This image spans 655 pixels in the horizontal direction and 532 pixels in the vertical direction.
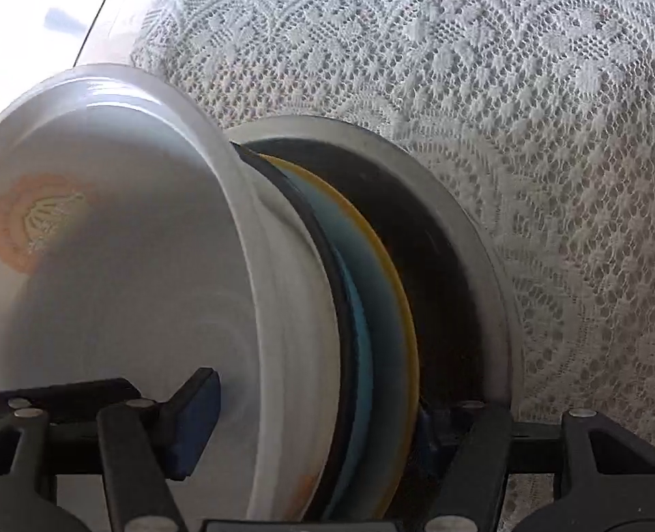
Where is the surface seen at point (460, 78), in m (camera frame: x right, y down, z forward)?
(0.068, -0.094, 0.238)

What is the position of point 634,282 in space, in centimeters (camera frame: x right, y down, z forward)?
(13.1, 0.7, 18.8)

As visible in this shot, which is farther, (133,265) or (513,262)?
(513,262)

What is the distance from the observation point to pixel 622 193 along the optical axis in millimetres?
194

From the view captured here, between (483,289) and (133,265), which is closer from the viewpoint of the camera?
(483,289)

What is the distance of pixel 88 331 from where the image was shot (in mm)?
153

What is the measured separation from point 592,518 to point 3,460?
91mm

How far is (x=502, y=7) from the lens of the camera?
23.6 centimetres

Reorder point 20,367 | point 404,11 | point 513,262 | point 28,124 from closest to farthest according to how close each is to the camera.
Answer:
1. point 28,124
2. point 20,367
3. point 513,262
4. point 404,11

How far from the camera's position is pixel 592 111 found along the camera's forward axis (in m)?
0.208

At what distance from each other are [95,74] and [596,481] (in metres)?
0.124

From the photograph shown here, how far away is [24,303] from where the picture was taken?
143 mm

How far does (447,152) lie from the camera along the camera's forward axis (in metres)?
0.234

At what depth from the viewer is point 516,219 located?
8.50 inches

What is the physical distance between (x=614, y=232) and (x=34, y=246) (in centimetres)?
22.1

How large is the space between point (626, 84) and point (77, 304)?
251 millimetres

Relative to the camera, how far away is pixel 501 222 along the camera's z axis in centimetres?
21.8

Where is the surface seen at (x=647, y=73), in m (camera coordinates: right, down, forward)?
(0.157, -0.092, 0.199)

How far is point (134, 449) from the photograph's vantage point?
0.242ft

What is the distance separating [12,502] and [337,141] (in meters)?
0.126

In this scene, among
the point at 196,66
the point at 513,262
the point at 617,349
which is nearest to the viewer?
the point at 617,349

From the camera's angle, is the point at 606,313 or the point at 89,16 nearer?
the point at 606,313

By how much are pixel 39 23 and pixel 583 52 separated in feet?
5.325
